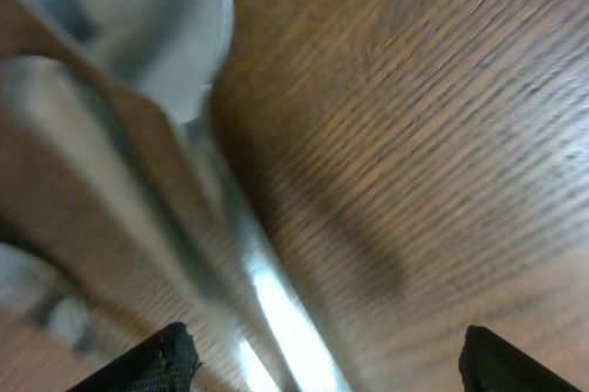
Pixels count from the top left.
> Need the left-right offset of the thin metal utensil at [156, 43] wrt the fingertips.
That's 4 centimetres to the left.
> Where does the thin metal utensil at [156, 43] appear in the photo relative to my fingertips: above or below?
In the photo, the thin metal utensil at [156, 43] is above the fingertips.
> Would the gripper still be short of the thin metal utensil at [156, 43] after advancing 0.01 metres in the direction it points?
yes
